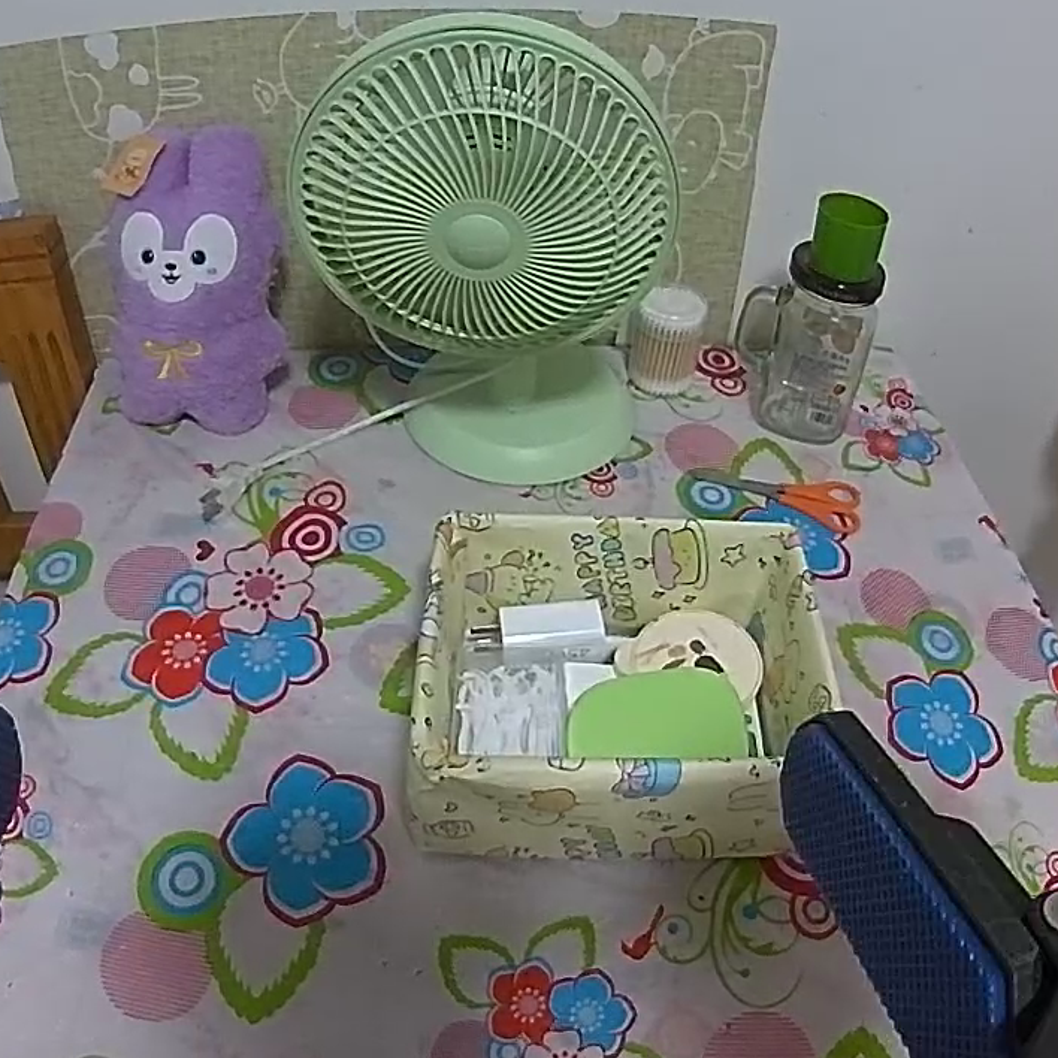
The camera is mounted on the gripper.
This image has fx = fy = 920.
<question>Looking at this photo, which side of the green fan at (478,189) holds the purple plush at (198,242), right or left?</question>
<answer>left</answer>
<question>Does moving the green fan at (478,189) leftward, as the camera sees it, eat into the gap between it and the purple plush at (198,242)?</question>
<answer>yes</answer>
